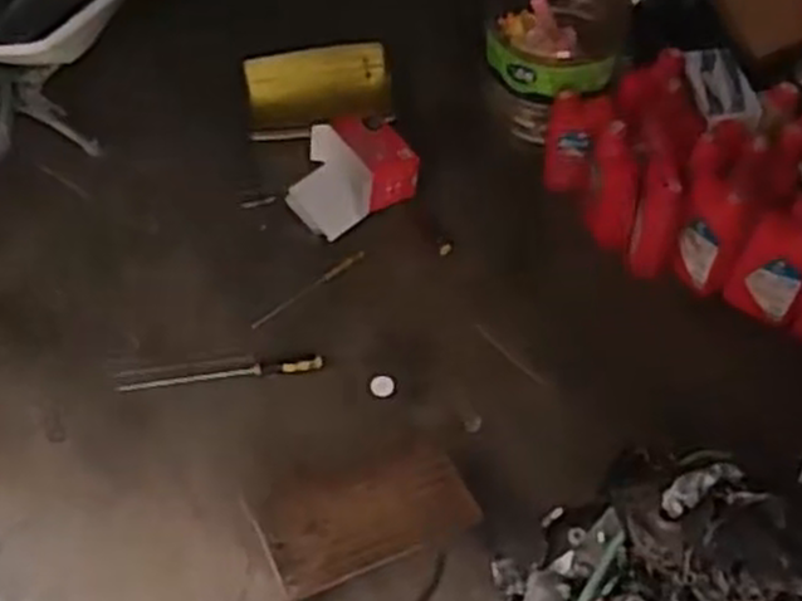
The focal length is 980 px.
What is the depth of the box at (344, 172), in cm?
180.4
